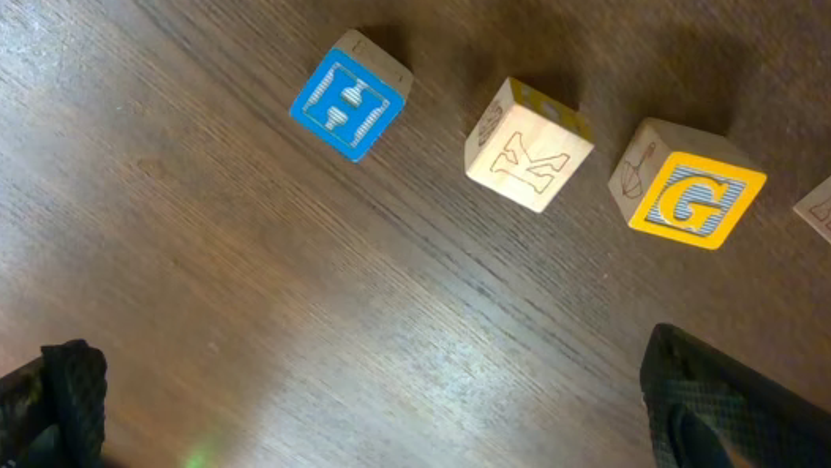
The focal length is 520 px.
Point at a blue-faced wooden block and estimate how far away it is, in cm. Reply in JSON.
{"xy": [351, 101], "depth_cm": 17.2}
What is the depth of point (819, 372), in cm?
22.3
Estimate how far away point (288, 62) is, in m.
0.203
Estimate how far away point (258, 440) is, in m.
0.322
